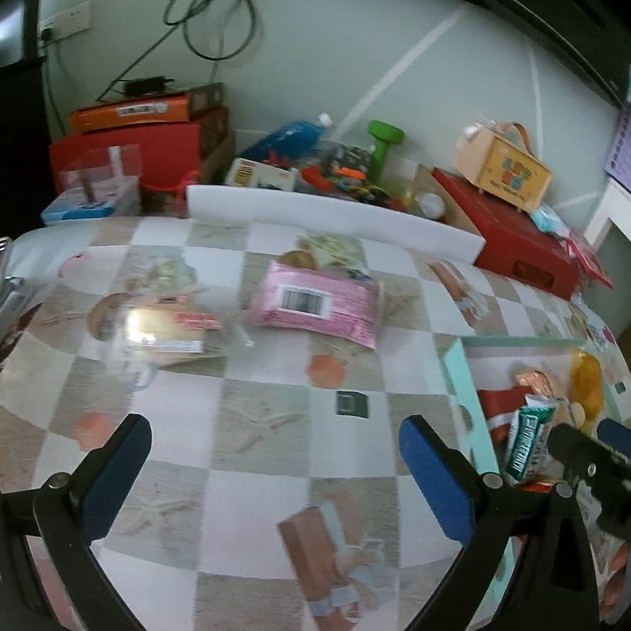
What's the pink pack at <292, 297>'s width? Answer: That'd be about 4.7 centimeters.
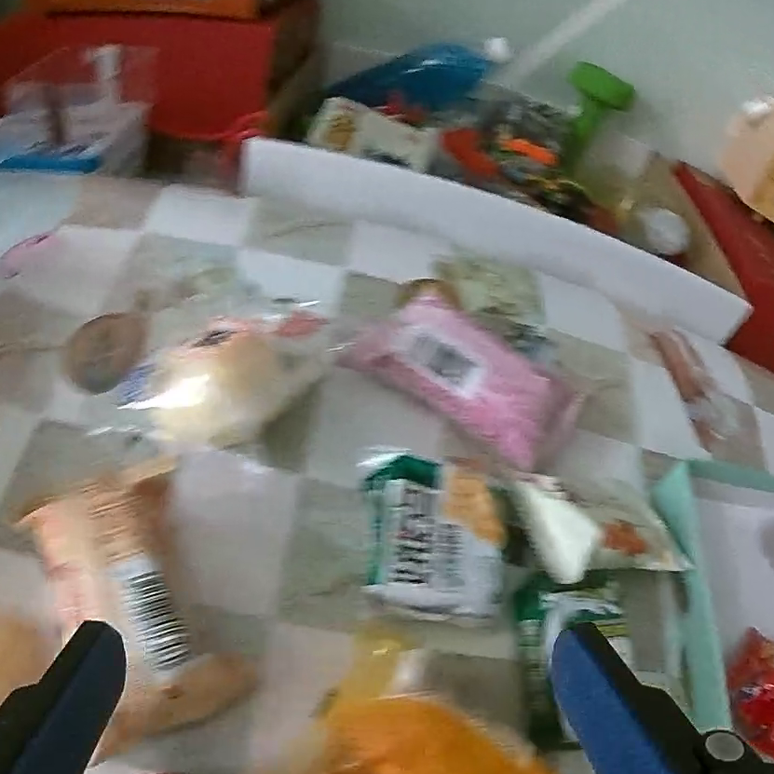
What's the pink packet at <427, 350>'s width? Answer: That'd be about 4.6 centimeters.
